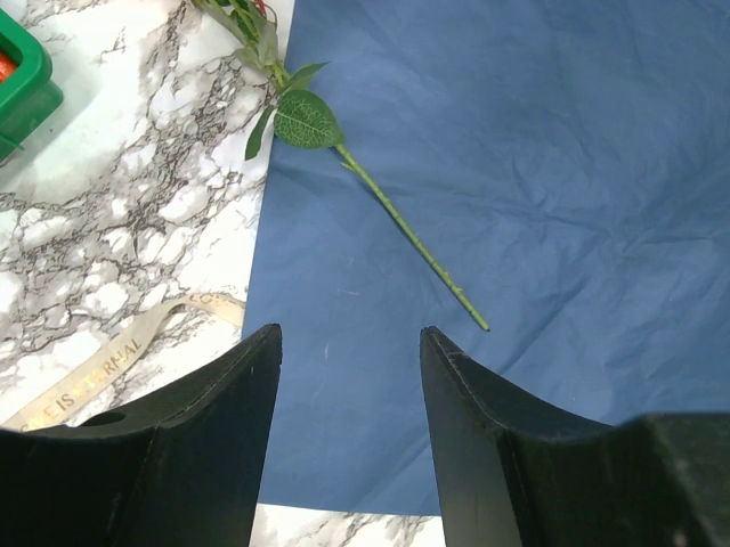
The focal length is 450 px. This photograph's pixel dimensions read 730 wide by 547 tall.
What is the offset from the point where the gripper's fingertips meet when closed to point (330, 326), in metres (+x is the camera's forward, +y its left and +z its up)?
(0.216, 0.024, -0.020)

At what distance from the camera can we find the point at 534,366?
39.4 cm

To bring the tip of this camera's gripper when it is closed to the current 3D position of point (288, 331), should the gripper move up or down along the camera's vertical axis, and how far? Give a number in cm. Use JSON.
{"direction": "down", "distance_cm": 2.3}

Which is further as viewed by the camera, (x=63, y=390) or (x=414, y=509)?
(x=414, y=509)

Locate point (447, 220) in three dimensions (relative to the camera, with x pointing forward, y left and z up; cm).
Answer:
(38.2, -6.8, 5.0)

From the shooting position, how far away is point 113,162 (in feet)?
1.107

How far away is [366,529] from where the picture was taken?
0.371m

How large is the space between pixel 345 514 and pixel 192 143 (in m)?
0.325

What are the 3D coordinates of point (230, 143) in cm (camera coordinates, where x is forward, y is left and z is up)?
(35.2, 10.8, 10.8)

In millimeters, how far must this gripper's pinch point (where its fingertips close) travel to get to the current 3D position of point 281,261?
221

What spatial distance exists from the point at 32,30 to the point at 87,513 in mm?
409

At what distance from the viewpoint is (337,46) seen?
0.366 meters

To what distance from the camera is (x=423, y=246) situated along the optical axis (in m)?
0.377

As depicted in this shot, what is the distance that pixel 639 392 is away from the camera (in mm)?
403

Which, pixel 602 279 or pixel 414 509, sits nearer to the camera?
pixel 414 509

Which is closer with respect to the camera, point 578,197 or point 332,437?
point 332,437

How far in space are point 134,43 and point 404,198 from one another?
0.794 ft

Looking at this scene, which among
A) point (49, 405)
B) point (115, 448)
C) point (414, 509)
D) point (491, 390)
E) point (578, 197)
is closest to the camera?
point (115, 448)

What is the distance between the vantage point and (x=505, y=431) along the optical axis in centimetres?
6.2

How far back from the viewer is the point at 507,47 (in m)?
0.392

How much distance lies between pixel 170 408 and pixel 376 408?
1.005ft

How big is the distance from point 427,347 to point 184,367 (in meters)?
0.272

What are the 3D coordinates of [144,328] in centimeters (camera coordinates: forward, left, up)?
(34.0, 17.1, -3.8)

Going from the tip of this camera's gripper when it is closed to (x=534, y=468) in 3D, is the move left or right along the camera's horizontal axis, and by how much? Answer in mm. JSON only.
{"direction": "right", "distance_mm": 25}

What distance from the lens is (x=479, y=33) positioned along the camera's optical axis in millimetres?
387

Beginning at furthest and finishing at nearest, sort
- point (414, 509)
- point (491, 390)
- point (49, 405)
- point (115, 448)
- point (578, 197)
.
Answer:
point (578, 197) > point (414, 509) > point (49, 405) > point (491, 390) > point (115, 448)

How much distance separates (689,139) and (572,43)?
0.146 meters
